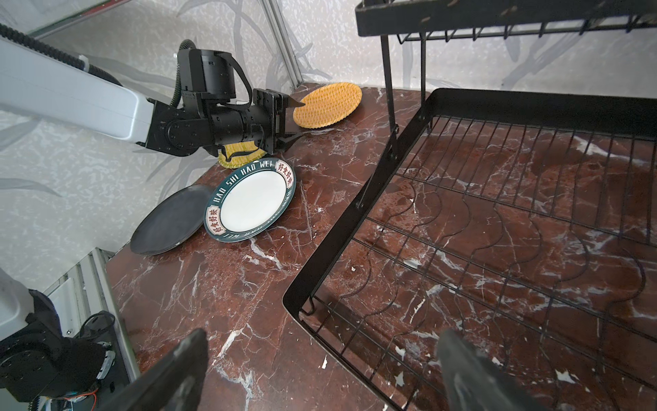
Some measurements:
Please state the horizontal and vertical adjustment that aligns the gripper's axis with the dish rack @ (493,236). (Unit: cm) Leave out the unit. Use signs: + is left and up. (-22.0, -7.6)
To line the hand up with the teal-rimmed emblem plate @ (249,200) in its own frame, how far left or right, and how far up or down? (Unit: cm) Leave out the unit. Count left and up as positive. (15.2, -11.6)
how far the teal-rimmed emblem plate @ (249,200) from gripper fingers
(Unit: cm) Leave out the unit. 41.8
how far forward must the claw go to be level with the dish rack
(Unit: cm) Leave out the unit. 18.8
